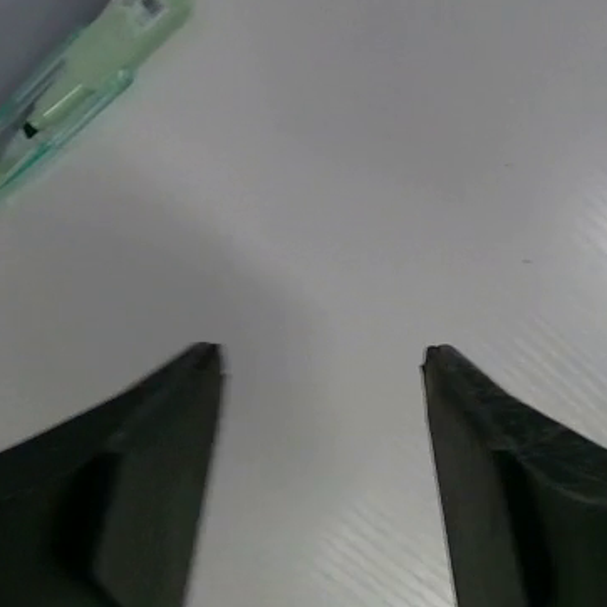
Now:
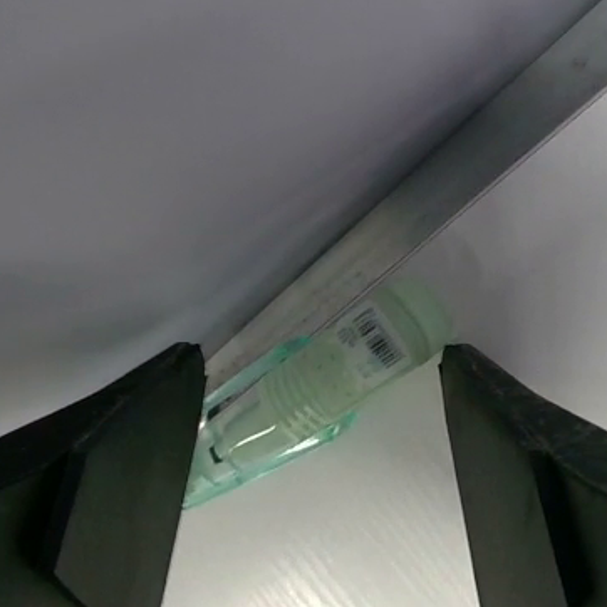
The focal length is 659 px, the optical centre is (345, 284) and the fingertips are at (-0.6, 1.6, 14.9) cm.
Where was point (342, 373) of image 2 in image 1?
[125, 26]
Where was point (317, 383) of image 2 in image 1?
[108, 38]
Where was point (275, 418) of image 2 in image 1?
[79, 76]
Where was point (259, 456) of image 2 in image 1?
[65, 116]
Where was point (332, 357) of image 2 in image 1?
[118, 18]
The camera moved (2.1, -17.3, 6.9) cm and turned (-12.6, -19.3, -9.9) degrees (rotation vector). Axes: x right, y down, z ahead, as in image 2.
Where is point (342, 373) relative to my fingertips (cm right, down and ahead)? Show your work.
In image 1: (125, 26)
Lens distortion: small
Corrected for the turn = (125, 26) rotated by (12.6, 19.3, 9.9) degrees = (406, -162)
Shift in y = -162 − 373 = -535 px
Pixels from centre = -162 − 284 = -446 px
Depth = (focal length × move down − pixels from centre × move ahead) ÷ shift = (659 × (-17.3) − (-446) × 6.9) ÷ (-535) = (-11400.7 − (-3077.4)) ÷ (-535) = -8323.3 ÷ (-535) = 15.6 cm
Right of the camera = (x − centre x) × depth ÷ focal length = (342 − 345) × 15.6 ÷ 659 = -0.1 cm
Down from the camera = (y − centre y) × depth ÷ focal length = (373 − 284) × 15.6 ÷ 659 = 2.1 cm
From the fingertips = (right, down, depth) − fingertips = (-0.1, 2.1, 15.6) − (-0.6, 1.6, 14.9) = (0.5, 0.5, 0.7) cm
Is that point where the fingertips would close? yes
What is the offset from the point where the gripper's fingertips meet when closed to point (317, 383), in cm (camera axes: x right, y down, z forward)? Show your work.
In image 1: (108, 38)
Lens distortion: small
Corrected for the turn = (108, 38) rotated by (12.6, 19.3, 9.9) degrees = (387, -148)
Shift in y = -148 − 383 = -531 px
Pixels from centre = -148 − 284 = -432 px
Depth = (focal length × move down − pixels from centre × move ahead) ÷ shift = (659 × (-17.3) − (-432) × 6.9) ÷ (-531) = (-11400.7 − (-2980.8)) ÷ (-531) = -8419.9 ÷ (-531) = 15.9 cm
Right of the camera = (x − centre x) × depth ÷ focal length = (317 − 345) × 15.9 ÷ 659 = -0.7 cm
Down from the camera = (y − centre y) × depth ÷ focal length = (383 − 284) × 15.9 ÷ 659 = 2.4 cm
From the fingertips = (right, down, depth) − fingertips = (-0.7, 2.4, 15.9) − (-0.6, 1.6, 14.9) = (-0.1, 0.8, 1.0) cm
Is that point where the fingertips would close? maybe
